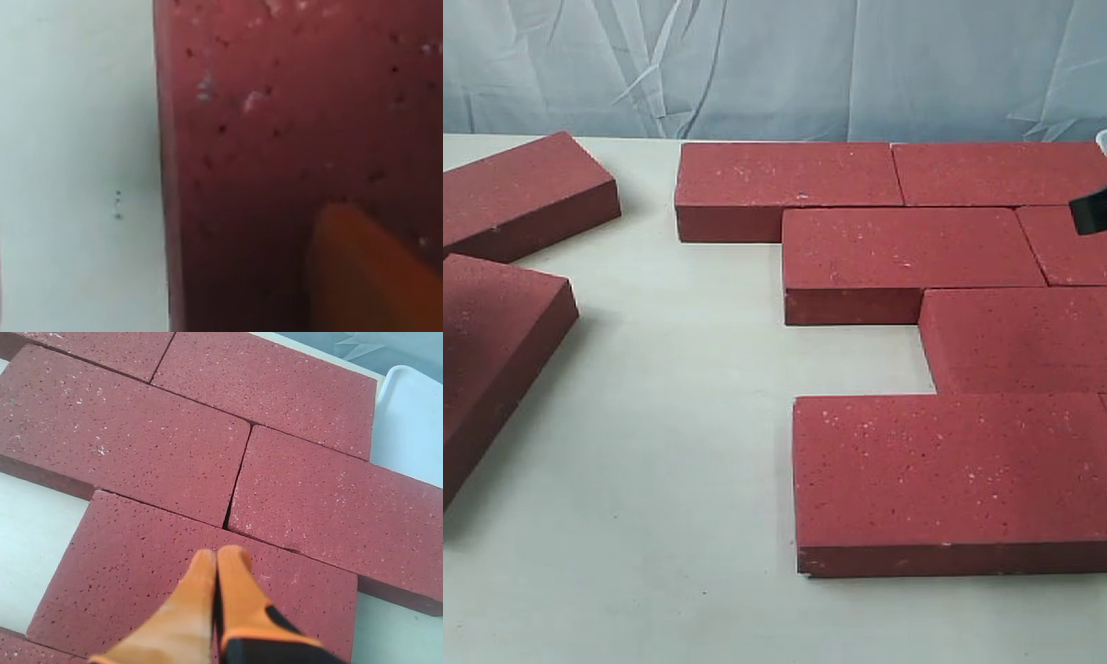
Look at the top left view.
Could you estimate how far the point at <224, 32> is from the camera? It's 4.7 in away.
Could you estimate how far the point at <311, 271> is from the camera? It's 4.9 in away.
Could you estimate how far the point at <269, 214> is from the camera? It's 4.9 in away.
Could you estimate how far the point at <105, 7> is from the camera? It's 6.5 in away.
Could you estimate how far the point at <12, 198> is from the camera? It's 6.7 in away.
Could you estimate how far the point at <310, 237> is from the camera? It's 5.0 in away.
